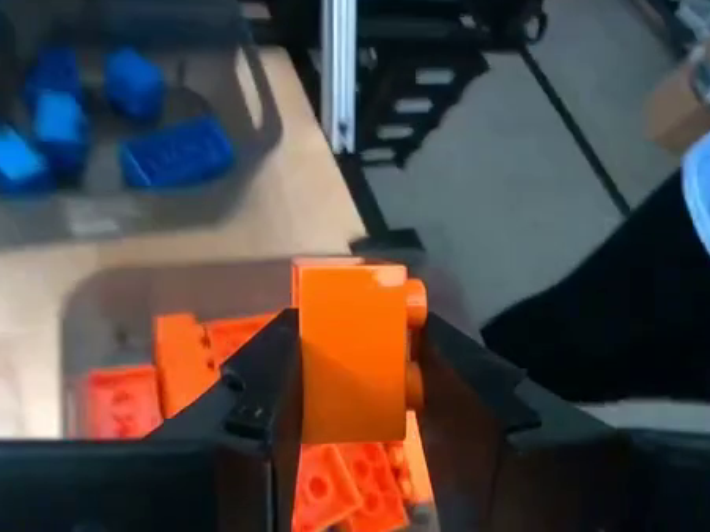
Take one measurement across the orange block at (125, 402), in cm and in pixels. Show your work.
Physical span ~ 3.1 cm
Edges: (87, 402), (158, 402)
Apparent span = 158 - 87 = 71 px
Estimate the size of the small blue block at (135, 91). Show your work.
Physical span ~ 4.2 cm
Edges: (135, 52), (135, 118)
Apparent span = 118 - 52 = 66 px
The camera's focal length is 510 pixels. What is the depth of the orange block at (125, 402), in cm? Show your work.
Depth = focal length * physical span / apparent span = 510 * 3.1 / 71 = 22.3 cm
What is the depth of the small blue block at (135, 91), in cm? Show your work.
Depth = focal length * physical span / apparent span = 510 * 4.2 / 66 = 32.5 cm
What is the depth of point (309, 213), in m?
0.363
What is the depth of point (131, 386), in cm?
23.6
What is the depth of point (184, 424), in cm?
6.1
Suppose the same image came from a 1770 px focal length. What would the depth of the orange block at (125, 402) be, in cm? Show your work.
Depth = focal length * physical span / apparent span = 1770 * 3.1 / 71 = 77.3 cm
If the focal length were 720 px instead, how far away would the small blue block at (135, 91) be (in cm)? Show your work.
Depth = focal length * physical span / apparent span = 720 * 4.2 / 66 = 45.8 cm
